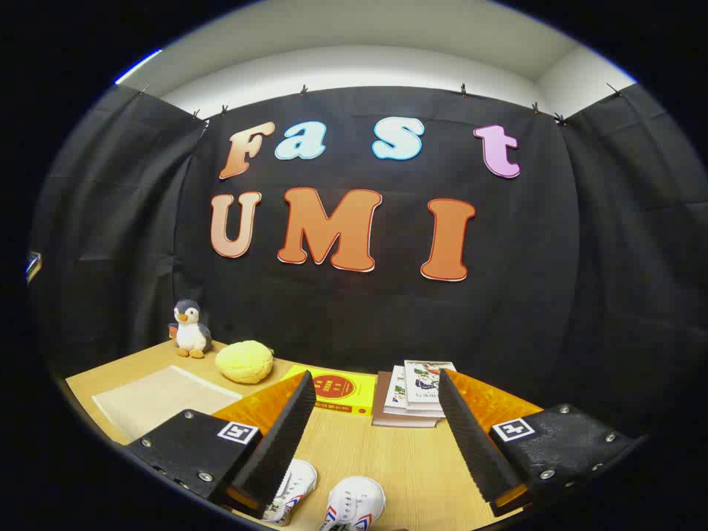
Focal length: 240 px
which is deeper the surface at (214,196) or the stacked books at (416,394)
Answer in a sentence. Of the surface at (214,196) and the stacked books at (416,394), the one sitting further away is the surface at (214,196).
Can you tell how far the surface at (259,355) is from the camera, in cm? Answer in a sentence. The z-distance from the camera to the surface at (259,355) is 61.8 centimeters.
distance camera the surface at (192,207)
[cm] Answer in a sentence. Seen from the camera, the surface at (192,207) lies at a depth of 97.6 centimeters.
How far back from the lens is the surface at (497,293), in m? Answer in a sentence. The surface at (497,293) sits 0.739 meters from the camera.
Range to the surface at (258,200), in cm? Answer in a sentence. The depth of the surface at (258,200) is 90.1 centimeters.
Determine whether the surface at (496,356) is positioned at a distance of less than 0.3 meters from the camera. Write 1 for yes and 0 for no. 0
